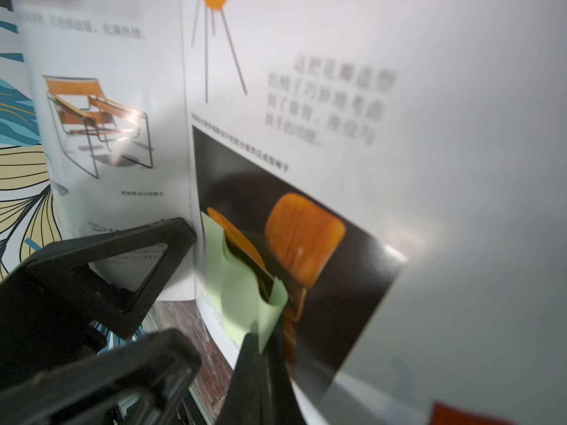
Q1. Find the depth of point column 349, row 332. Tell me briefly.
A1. 6.4cm or so.

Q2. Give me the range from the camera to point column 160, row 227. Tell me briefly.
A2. It's 11.7cm away.

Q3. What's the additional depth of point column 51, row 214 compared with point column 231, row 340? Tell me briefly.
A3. It's 27.9cm deeper.

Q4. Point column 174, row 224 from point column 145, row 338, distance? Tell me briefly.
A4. It comes to 6.9cm.

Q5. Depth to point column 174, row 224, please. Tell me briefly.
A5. Somewhere near 11.9cm.

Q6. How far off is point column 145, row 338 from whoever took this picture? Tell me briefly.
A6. I'd estimate 5.8cm.

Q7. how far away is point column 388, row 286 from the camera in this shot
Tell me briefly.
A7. Roughly 5.2cm.

